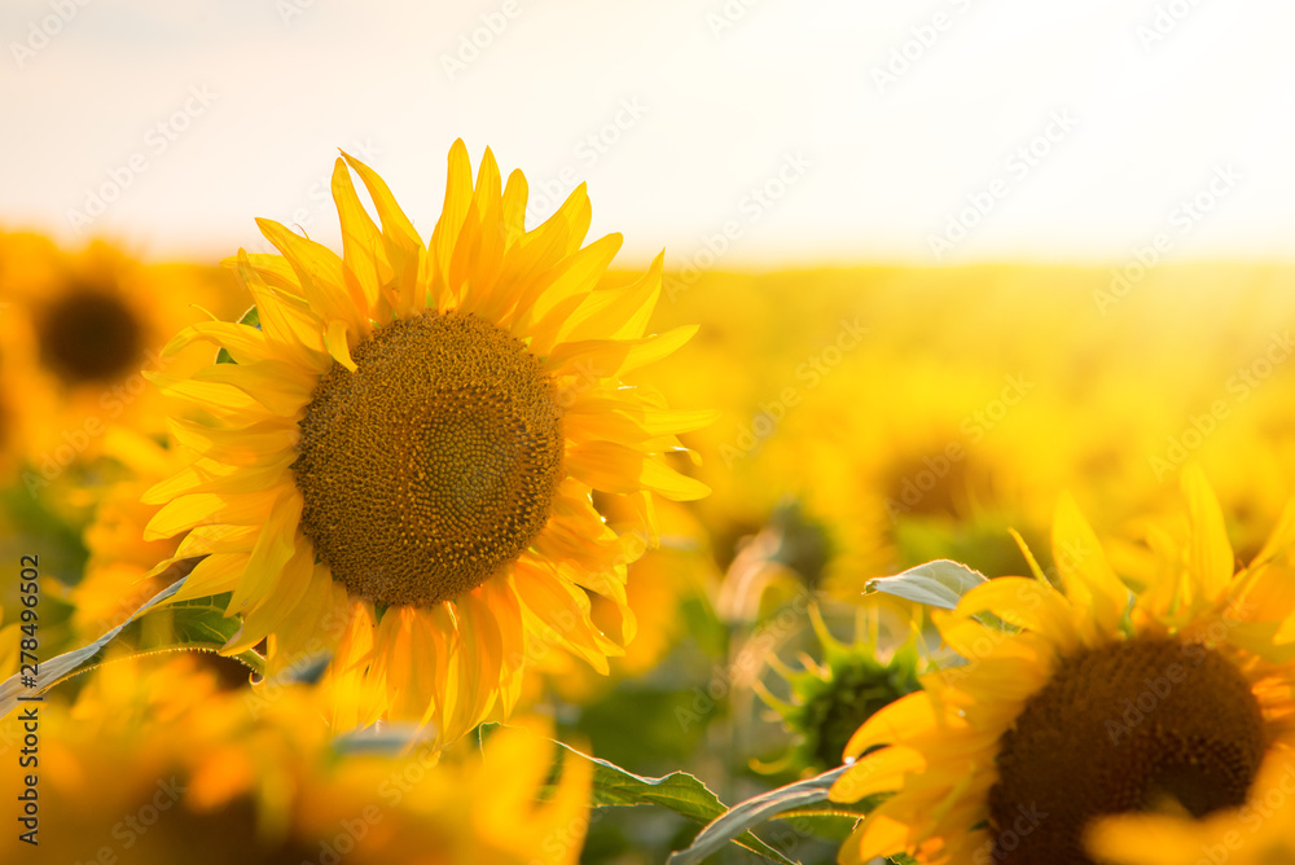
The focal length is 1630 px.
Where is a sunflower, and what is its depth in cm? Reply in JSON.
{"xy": [425, 447], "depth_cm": 66.6}
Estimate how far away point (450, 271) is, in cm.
67.4
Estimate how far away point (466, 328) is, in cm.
67.7
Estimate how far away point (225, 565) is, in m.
0.66
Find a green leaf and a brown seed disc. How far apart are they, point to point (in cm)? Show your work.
Green leaf: pixel (930, 583), depth ≈ 61.6 cm
Brown seed disc: pixel (427, 459), depth ≈ 66.5 cm
Gap across the image ≈ 20.2 cm
Depth gap = 66.5 - 61.6 = 4.9 cm
Distance = sqrt(gap across the image^2 + depth gap^2) = sqrt(20.2^2 + 4.9^2) = 20.8 cm
